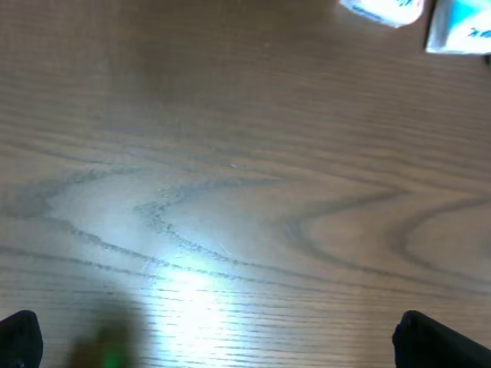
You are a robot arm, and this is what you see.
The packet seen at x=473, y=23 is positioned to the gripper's right.
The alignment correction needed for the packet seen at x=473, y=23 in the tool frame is 17.5 centimetres right and 7.4 centimetres up.
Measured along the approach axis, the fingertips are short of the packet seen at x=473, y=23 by 20.5 centimetres.
